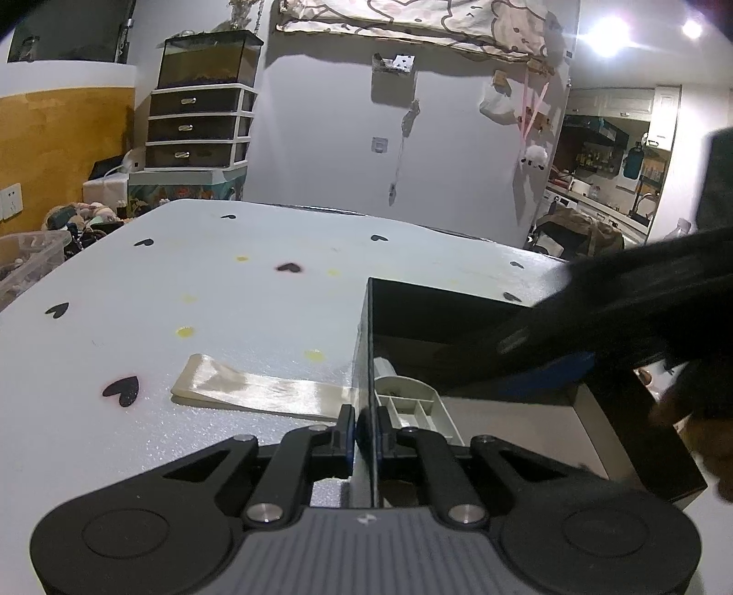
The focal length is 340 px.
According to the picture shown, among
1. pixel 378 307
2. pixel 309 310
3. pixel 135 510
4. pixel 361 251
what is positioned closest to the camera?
pixel 135 510

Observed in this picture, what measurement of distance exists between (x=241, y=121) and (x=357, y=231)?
0.723m

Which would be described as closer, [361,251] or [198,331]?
[198,331]

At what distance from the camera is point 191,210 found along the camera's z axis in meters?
0.516

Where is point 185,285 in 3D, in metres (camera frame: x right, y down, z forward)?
(-0.180, -0.048, 0.305)

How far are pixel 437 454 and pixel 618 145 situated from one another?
340.6 centimetres

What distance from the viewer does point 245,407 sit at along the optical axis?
19.6 cm

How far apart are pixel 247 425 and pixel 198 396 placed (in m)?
0.038

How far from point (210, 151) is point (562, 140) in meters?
3.371

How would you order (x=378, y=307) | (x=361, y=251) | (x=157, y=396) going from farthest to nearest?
1. (x=361, y=251)
2. (x=378, y=307)
3. (x=157, y=396)

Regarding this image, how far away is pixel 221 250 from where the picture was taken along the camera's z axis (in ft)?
1.278

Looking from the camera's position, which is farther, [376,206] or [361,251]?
[376,206]

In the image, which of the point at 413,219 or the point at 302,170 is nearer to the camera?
the point at 302,170

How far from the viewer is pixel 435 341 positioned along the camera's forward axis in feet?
0.823

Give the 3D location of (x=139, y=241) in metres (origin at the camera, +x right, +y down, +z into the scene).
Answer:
(-0.310, -0.126, 0.380)

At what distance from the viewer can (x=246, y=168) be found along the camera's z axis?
1.071 m

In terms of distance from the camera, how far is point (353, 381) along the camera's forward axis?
0.216 m

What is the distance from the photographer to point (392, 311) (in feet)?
0.769

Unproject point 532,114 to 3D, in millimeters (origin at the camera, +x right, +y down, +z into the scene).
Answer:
(605, -798, 940)

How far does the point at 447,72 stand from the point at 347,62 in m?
0.347

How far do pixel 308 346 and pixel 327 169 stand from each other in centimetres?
104.4

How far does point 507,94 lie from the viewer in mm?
923

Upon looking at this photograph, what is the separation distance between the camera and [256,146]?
1.056 meters
